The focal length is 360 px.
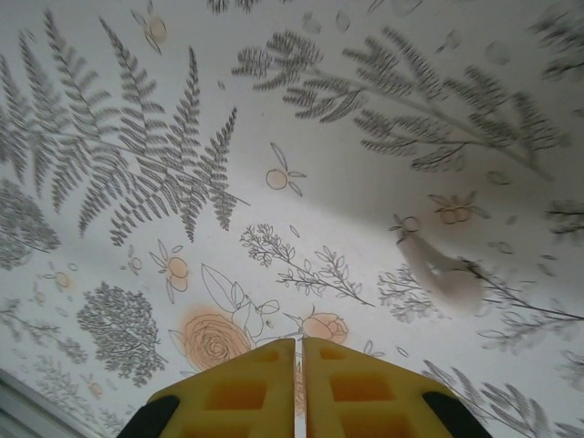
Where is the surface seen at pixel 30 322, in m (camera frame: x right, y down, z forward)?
(-0.164, 0.064, 0.218)

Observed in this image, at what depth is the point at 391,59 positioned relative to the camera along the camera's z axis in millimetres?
113

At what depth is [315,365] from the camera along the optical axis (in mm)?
74

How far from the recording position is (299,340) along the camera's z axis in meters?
0.155

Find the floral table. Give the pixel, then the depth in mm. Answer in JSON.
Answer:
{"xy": [137, 128], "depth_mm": 152}

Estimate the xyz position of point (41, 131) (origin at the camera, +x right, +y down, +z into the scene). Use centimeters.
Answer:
(-12.3, -4.2, 17.1)

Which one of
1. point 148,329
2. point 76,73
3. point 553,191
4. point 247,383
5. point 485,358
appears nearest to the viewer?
point 247,383

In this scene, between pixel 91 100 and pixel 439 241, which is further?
pixel 91 100

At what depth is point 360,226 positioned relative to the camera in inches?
5.17

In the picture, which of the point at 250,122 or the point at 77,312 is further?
the point at 77,312

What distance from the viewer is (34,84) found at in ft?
0.538

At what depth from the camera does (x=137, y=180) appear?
0.160 meters

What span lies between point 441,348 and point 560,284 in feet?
0.151

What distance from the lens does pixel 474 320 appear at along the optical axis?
0.418 feet

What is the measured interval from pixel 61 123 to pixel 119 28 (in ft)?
0.182

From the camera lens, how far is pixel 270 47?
12.4 cm

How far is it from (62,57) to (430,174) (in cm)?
16.2
